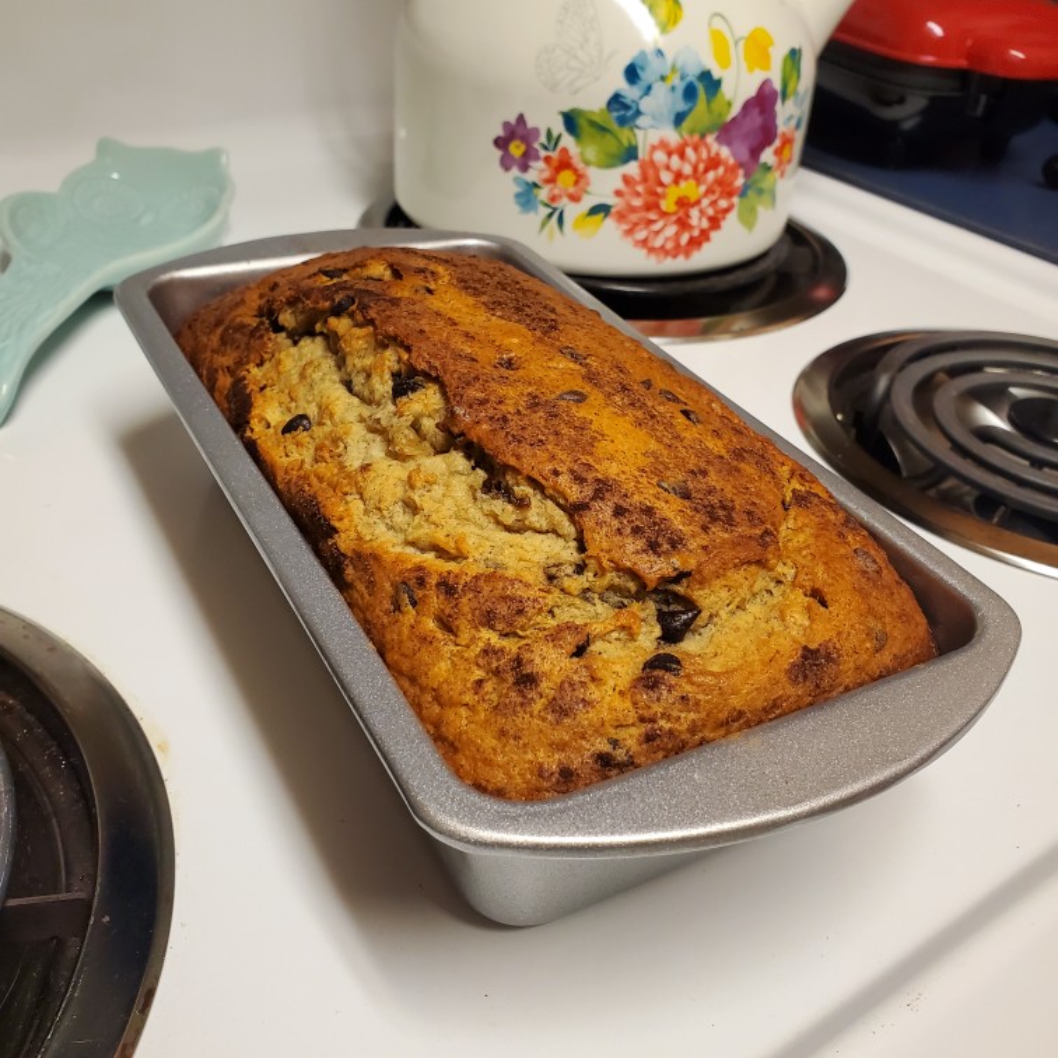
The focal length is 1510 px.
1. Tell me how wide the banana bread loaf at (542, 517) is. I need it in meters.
0.11 meters
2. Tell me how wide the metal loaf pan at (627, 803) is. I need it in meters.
0.13 meters
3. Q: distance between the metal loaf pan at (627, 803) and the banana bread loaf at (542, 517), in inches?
4 inches
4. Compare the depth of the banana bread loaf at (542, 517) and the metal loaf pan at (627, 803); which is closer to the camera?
The metal loaf pan
